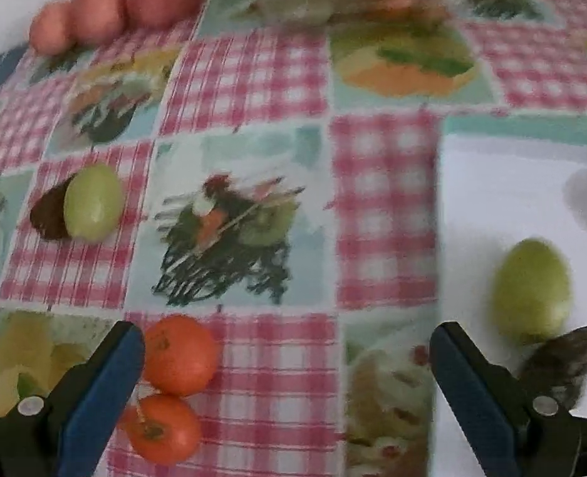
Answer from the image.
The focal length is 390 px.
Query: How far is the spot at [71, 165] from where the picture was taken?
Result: 0.274 metres
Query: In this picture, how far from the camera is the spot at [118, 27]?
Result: 0.345 metres
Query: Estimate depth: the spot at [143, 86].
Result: 0.298 metres
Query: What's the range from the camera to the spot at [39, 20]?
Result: 0.332 metres
